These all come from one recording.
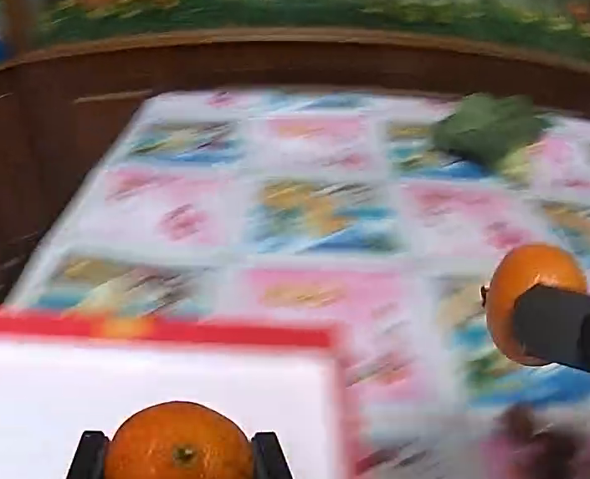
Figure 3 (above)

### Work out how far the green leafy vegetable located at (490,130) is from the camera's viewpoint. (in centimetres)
53.8 centimeters.

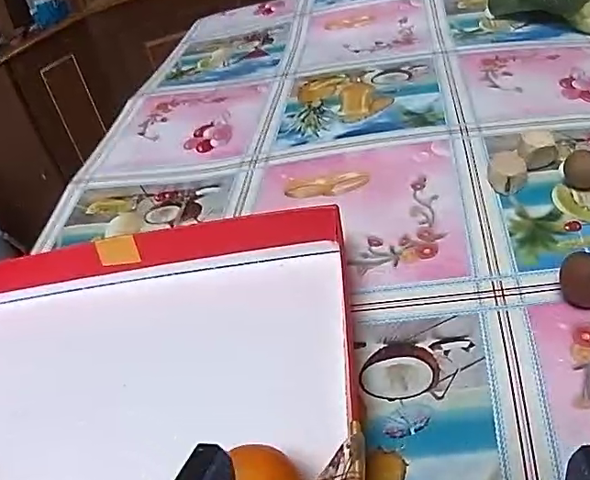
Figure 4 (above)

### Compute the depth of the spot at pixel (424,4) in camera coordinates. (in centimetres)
56.6 centimeters.

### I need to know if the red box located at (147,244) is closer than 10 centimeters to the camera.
No.

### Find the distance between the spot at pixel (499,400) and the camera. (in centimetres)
20.7 centimeters.

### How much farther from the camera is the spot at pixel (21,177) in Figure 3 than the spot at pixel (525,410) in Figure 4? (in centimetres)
122.3 centimeters.

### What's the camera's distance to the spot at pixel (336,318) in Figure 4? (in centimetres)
25.9 centimeters.

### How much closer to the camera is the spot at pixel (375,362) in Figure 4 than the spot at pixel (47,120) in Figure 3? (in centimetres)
114.8 centimeters.

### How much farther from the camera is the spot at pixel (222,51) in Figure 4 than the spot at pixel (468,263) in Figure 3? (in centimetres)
18.7 centimeters.

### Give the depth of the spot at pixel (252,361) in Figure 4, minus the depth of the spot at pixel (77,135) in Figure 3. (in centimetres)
-116.5 centimeters.

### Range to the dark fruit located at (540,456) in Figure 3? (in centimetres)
25.7 centimeters.

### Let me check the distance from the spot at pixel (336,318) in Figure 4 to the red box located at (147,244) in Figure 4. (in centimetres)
11.4 centimeters.

